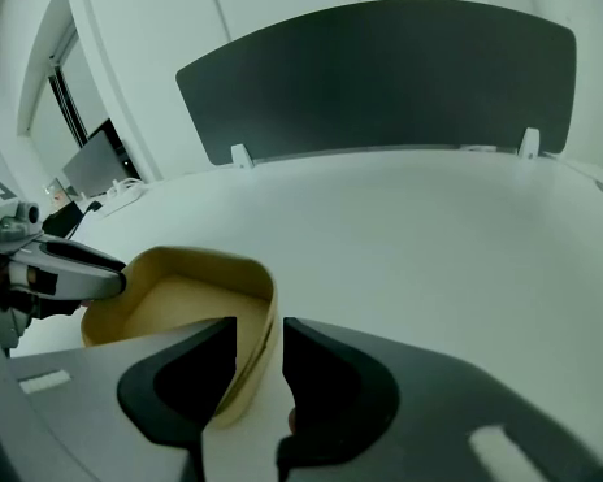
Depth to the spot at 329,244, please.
roughly 201 millimetres
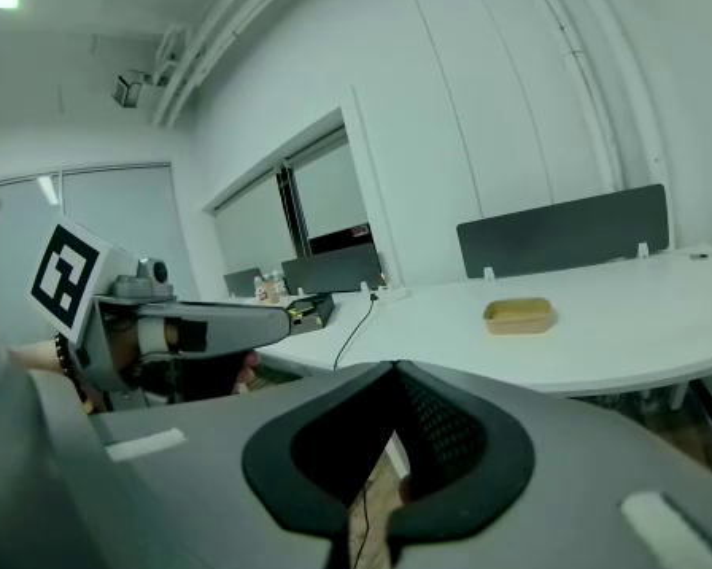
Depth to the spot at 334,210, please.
roughly 1582 millimetres
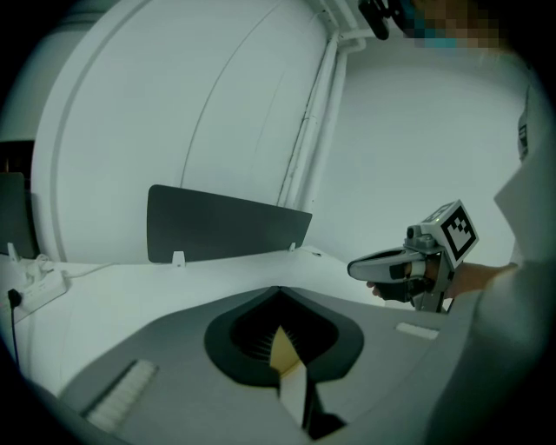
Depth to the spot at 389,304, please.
roughly 657 millimetres
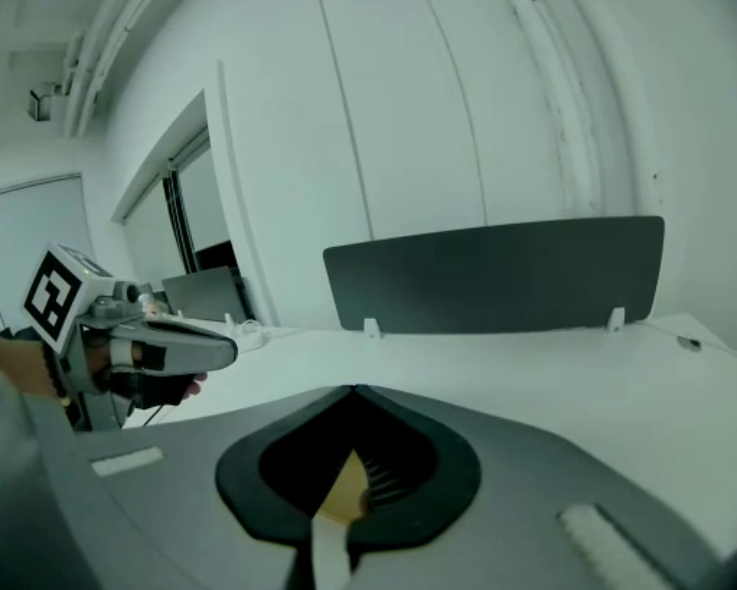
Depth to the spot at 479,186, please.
roughly 462 millimetres
